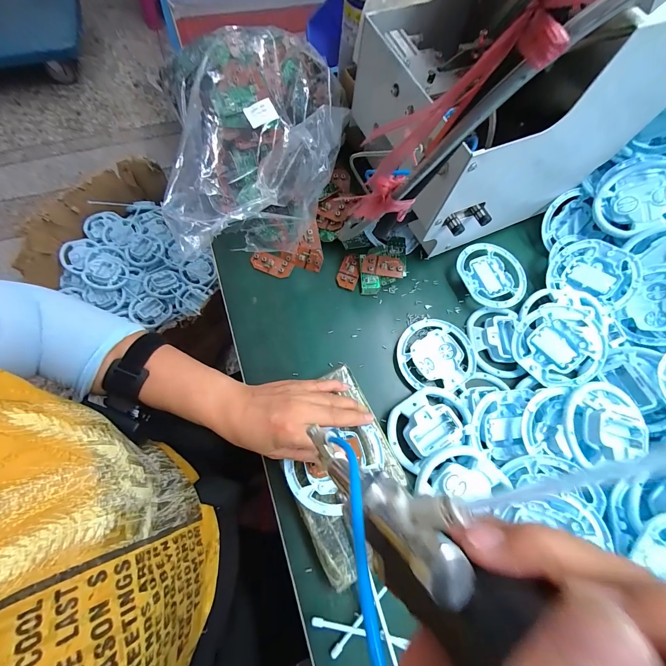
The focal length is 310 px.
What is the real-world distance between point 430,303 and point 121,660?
0.44 meters

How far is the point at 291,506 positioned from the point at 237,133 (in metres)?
0.49

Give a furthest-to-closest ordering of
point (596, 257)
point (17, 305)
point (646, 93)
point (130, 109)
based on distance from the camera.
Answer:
1. point (130, 109)
2. point (596, 257)
3. point (646, 93)
4. point (17, 305)

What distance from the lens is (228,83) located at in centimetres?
40.7

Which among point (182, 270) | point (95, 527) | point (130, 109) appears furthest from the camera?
point (130, 109)

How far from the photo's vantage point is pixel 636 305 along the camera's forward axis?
1.387 feet

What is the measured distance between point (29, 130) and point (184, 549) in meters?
1.99

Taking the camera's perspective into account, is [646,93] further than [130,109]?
No

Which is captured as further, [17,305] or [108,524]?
[17,305]

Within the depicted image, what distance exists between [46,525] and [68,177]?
1.76 metres

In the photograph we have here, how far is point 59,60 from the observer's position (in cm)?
137.7

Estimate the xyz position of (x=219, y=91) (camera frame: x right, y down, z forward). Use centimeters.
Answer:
(-15.0, -31.7, 40.3)

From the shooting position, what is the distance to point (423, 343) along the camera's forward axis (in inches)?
16.61

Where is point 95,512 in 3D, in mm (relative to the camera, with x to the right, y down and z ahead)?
(-151, 114, 195)

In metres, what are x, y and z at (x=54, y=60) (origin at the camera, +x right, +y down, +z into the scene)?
(-1.247, -1.218, 1.372)

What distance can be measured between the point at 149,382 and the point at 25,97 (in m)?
2.00

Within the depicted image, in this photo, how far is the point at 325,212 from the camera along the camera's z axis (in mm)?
447

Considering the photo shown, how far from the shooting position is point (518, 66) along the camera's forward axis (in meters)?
0.14

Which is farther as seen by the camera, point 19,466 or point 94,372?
point 94,372

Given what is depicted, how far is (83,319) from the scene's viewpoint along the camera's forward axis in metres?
0.31

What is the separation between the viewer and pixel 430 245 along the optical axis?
43.9 cm

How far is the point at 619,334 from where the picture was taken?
0.42 meters

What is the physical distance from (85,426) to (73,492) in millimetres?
48
